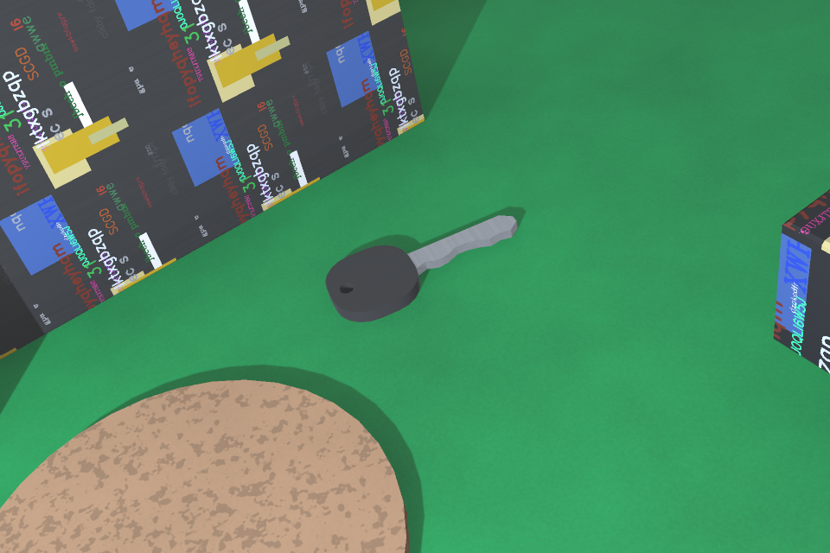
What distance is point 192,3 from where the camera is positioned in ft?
0.851

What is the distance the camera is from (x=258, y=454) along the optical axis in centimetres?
23.3

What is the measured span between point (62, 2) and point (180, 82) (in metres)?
0.038

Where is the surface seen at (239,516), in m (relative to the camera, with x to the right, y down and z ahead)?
(-0.038, 0.053, 0.221)

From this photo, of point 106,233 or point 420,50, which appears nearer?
point 106,233

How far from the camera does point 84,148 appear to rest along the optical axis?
10.32 inches

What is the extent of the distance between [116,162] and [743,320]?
166 millimetres

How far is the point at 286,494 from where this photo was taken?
22.3cm

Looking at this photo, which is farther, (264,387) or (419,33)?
(419,33)

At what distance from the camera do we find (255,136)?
0.290 meters

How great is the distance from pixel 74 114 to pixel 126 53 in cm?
2.0

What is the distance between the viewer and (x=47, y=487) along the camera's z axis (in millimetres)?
237

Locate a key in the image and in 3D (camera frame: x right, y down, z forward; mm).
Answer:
(397, 272), at (-5, -1, 269)

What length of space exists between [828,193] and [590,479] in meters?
0.079

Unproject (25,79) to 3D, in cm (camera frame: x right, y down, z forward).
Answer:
(-9.5, -4.8, 24.5)

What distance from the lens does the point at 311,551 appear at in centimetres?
21.1

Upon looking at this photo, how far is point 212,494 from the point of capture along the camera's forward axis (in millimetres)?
227

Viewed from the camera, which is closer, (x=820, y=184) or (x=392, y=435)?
(x=392, y=435)
